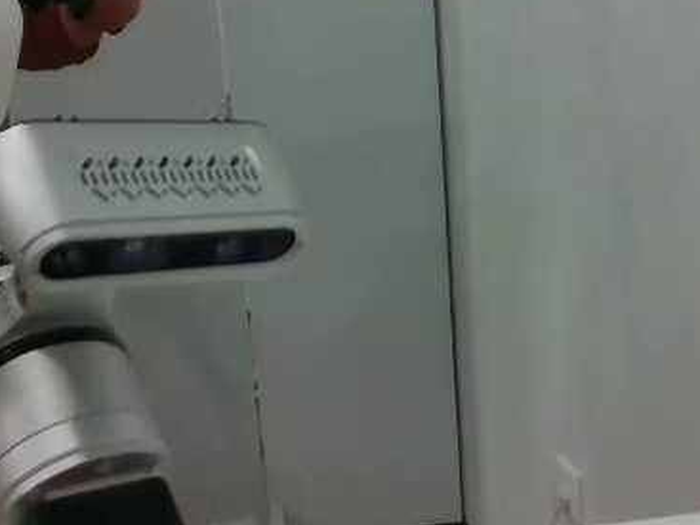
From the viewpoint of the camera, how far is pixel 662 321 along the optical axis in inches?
53.87

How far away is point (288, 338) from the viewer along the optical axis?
2288 millimetres

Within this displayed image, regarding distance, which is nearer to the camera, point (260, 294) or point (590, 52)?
point (590, 52)

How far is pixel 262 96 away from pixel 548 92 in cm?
67.0

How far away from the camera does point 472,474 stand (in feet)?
7.484

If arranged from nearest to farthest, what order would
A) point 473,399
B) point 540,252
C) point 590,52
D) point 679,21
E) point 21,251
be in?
point 21,251 < point 679,21 < point 590,52 < point 540,252 < point 473,399

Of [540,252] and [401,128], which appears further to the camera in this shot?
[401,128]

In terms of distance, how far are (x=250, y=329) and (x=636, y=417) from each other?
0.967 meters

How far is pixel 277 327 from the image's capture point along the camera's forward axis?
2278 mm

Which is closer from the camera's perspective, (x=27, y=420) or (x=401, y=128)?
(x=27, y=420)

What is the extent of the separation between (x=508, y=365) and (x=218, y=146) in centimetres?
157.4

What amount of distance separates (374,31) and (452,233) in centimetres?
41.3

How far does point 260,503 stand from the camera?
2.356 meters

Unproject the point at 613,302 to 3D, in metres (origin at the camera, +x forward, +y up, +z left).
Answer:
(1.510, -0.053, -0.345)

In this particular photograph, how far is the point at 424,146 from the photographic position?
7.333 ft

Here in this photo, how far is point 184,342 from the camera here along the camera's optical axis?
2.250m

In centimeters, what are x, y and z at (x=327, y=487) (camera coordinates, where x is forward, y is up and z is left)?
(237.3, -46.2, 4.7)

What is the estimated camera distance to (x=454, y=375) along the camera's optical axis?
7.676ft

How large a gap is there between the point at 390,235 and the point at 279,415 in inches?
16.74

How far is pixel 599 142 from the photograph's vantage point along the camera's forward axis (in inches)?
59.29

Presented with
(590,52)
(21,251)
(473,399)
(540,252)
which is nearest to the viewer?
(21,251)

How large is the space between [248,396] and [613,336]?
0.968m

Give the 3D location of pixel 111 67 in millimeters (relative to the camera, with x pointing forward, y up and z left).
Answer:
(2084, 350, 428)
